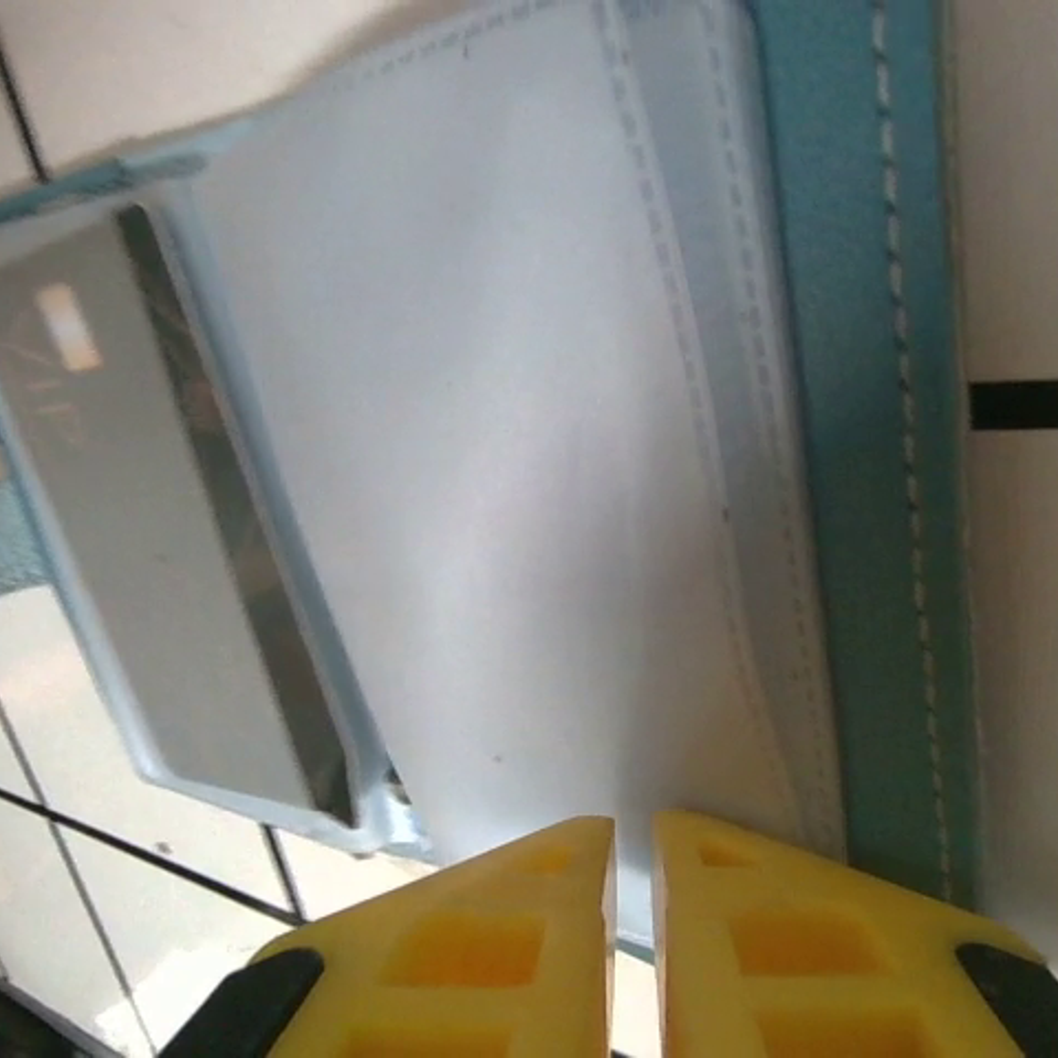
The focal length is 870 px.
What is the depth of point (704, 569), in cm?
8.4
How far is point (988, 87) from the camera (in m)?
0.062
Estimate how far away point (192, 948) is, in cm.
20.7
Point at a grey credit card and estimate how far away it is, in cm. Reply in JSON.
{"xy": [122, 435], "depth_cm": 12.4}
